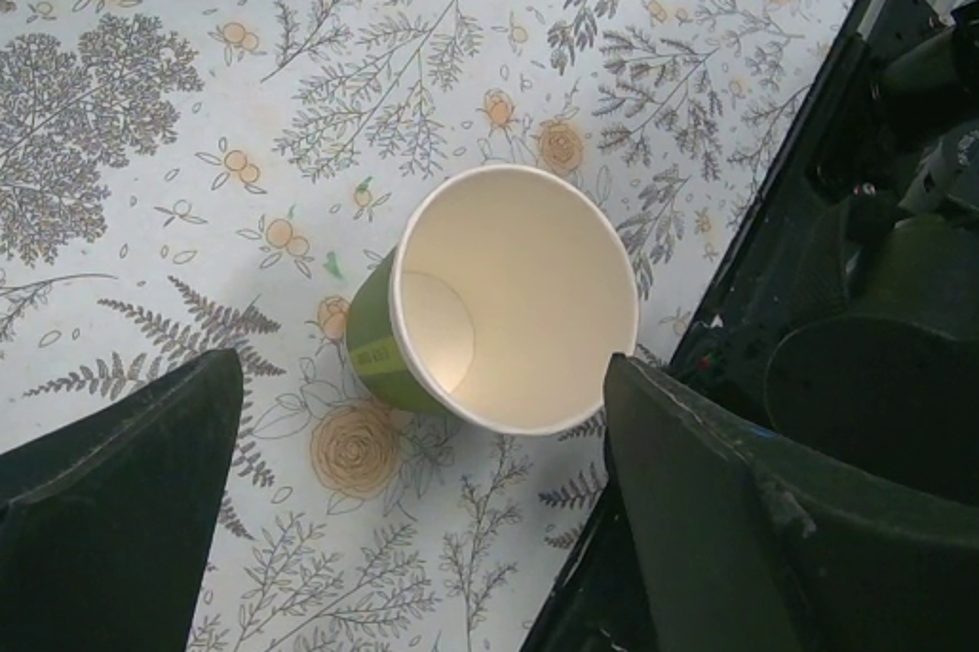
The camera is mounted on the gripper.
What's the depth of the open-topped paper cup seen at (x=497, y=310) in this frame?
32.7 centimeters
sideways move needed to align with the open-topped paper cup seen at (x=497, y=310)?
3.0 centimeters to the right
